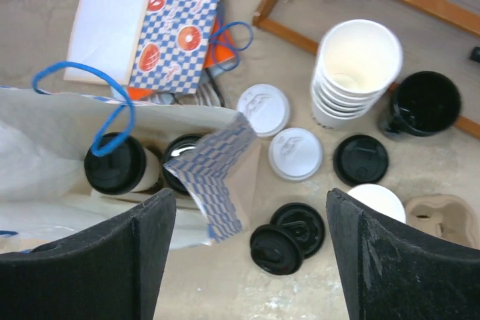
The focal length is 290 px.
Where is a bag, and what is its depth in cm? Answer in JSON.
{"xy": [31, 129], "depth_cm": 32.8}
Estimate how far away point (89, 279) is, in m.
0.071
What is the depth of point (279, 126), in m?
0.485
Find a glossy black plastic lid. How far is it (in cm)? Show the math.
Pixel: (277, 255)
Edges: (251, 236), (300, 265)
Size in pixels = √((300 − 251)² + (265 − 236)²) = 57 px
Actual size ≈ 8.4 cm
Distance = focal length × actual size ÷ size in pixels = 290 × 8.4 ÷ 57 = 42.7 cm
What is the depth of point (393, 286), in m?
0.079
